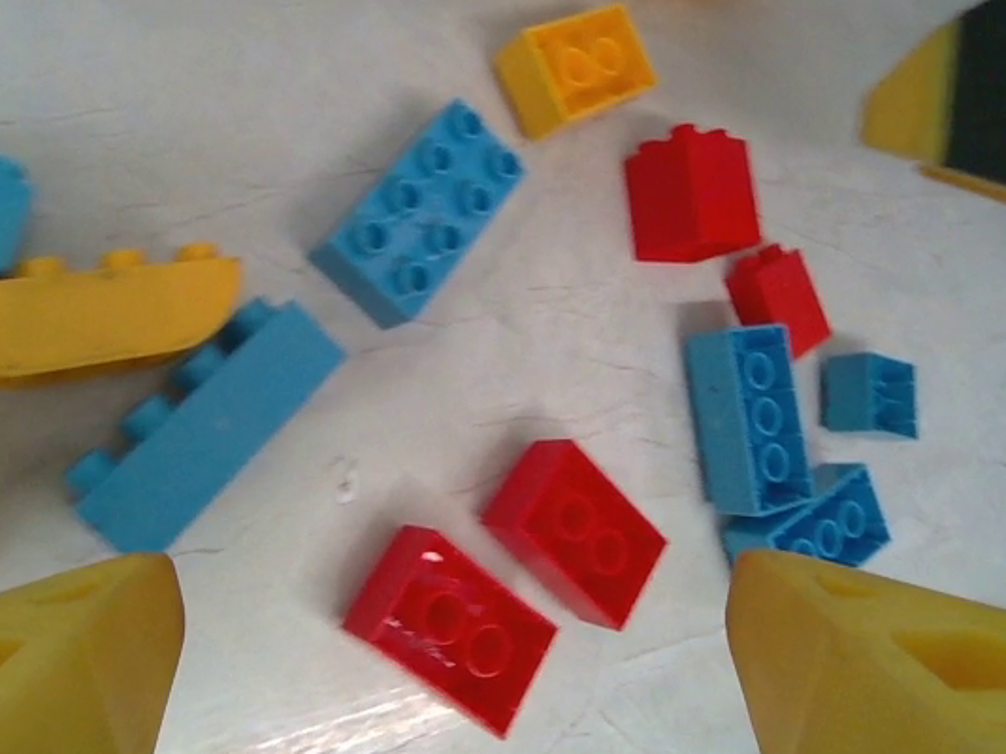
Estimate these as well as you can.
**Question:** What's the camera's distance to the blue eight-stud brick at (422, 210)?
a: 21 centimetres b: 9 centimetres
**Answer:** a

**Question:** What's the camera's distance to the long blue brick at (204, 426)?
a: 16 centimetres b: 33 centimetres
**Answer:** a

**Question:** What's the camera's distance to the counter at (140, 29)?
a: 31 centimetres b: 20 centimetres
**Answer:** b

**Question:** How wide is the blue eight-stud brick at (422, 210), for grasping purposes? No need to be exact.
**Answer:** 3 centimetres

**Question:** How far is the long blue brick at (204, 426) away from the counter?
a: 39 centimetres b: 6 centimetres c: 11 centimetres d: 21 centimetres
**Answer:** c

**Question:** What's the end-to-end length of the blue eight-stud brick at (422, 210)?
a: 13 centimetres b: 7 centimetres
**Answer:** b

